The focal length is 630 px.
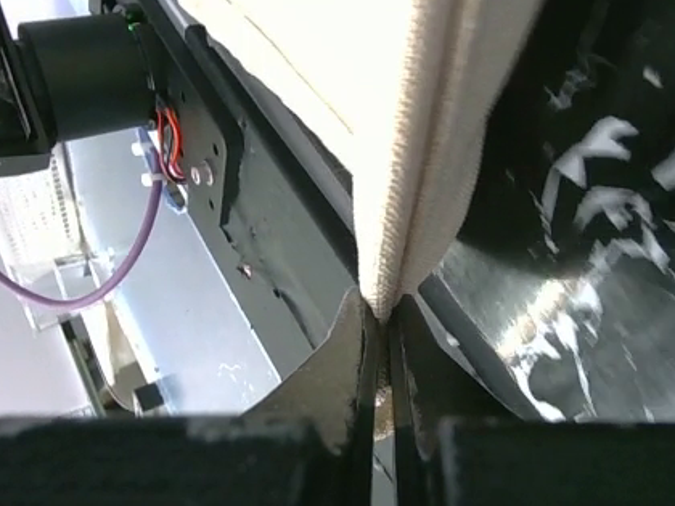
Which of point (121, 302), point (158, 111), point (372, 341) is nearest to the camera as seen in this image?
point (372, 341)

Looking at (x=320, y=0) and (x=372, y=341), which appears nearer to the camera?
(x=372, y=341)

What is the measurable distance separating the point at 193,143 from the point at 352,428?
28.2 cm

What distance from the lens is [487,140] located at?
0.160 metres

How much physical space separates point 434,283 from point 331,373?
11.3cm

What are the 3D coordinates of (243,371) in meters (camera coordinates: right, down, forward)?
(-0.059, 0.076, 0.413)

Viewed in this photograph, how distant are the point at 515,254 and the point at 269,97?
0.156 m

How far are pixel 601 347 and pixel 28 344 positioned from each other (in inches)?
89.37

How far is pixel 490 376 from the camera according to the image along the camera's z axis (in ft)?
0.629

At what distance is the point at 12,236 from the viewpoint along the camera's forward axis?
0.815 meters

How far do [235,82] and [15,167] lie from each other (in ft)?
0.400

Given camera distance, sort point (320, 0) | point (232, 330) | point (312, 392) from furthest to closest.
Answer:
point (232, 330)
point (320, 0)
point (312, 392)

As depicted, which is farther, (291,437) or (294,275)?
(294,275)

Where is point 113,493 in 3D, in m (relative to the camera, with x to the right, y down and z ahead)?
(-0.011, 0.012, 0.033)

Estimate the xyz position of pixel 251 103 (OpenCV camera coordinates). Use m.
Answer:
(-0.039, -0.069, 0.293)

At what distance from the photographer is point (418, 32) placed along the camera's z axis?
0.105 meters

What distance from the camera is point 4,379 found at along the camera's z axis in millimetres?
2093

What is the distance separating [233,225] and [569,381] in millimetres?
214

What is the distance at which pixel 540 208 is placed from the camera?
0.152 meters

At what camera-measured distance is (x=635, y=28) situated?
4.53 inches

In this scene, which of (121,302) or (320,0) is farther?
(121,302)

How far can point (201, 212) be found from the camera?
0.369 metres

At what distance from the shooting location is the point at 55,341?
218.5 cm
